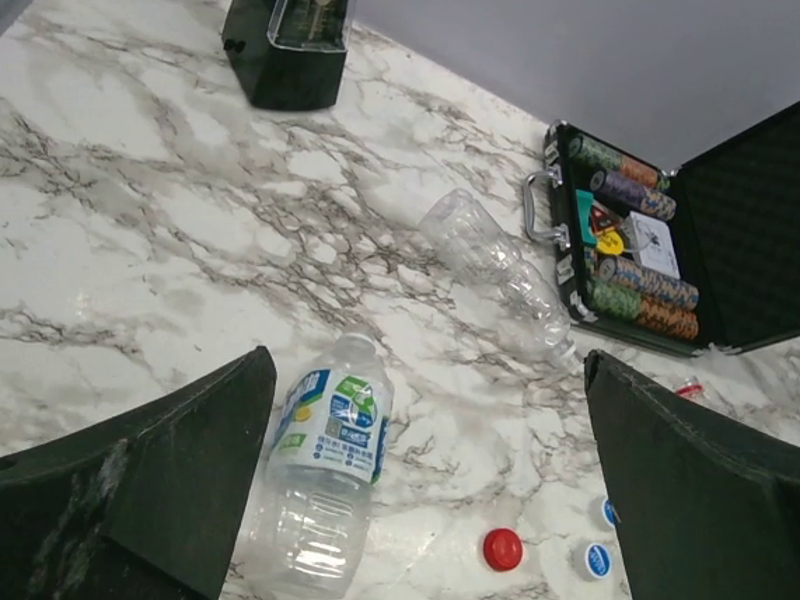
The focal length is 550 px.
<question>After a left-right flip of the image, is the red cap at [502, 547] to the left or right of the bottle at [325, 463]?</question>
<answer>left</answer>
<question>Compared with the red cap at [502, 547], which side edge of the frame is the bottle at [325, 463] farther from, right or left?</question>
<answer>right</answer>
